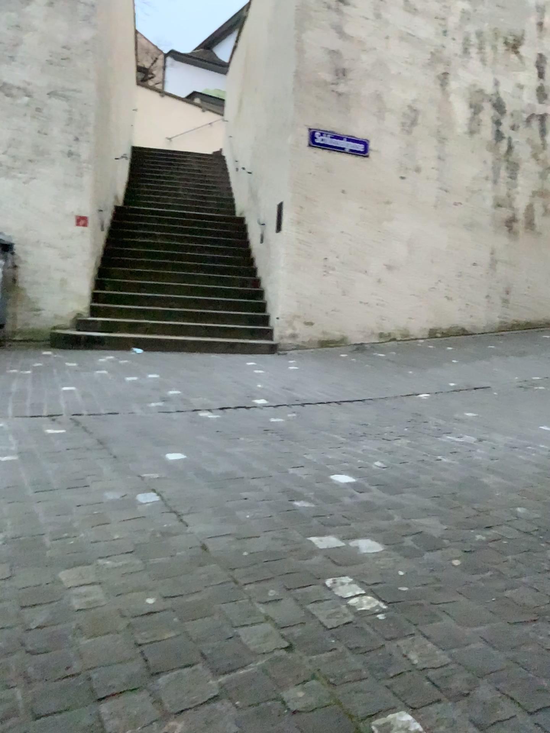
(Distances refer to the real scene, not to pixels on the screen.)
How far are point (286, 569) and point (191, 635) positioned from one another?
1.36 feet

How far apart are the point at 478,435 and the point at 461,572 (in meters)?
1.88

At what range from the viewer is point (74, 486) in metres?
2.31

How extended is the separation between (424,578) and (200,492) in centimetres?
93

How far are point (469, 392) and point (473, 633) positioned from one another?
3696mm

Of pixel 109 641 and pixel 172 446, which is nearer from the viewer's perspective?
pixel 109 641

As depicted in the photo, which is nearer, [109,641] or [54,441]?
[109,641]

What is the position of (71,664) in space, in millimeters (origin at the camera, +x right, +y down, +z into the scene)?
(-410, 621, 1238)

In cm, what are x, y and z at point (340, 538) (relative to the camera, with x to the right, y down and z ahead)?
(21, 57, 195)

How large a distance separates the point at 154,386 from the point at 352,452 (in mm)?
2278

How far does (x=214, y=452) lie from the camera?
9.58 feet

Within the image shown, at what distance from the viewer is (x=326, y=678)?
124cm

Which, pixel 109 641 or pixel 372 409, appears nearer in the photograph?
pixel 109 641

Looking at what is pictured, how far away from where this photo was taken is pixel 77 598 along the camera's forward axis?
4.86 feet

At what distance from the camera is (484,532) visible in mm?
2062

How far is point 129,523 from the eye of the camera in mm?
1958

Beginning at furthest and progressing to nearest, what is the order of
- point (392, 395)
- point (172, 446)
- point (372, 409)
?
point (392, 395) → point (372, 409) → point (172, 446)

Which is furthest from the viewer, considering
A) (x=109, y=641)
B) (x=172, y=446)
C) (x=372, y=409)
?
(x=372, y=409)

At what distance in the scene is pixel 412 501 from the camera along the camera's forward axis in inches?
92.2

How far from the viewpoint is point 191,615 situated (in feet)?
4.71

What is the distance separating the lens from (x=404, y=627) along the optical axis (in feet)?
4.74

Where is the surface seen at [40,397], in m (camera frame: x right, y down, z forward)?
(-1.62, 0.27, 4.23)

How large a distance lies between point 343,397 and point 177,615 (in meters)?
3.23
